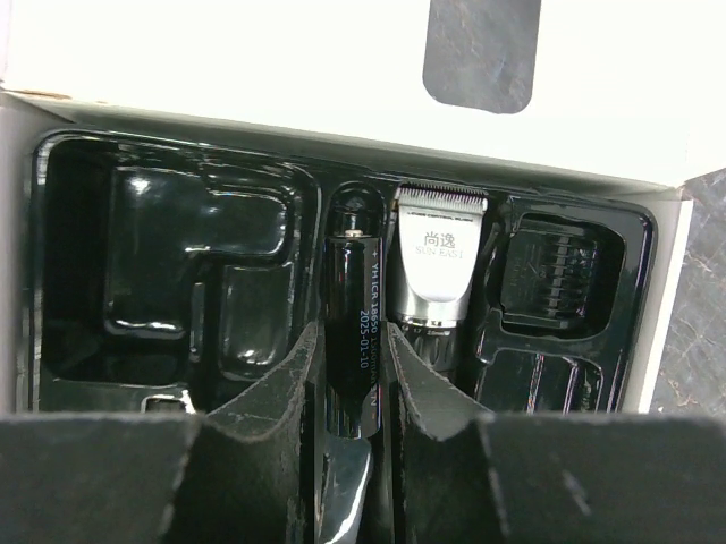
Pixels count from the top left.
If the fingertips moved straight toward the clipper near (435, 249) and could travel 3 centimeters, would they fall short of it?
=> yes
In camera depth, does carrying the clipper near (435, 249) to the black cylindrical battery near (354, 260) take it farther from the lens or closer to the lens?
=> closer
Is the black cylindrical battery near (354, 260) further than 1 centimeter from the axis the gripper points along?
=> yes
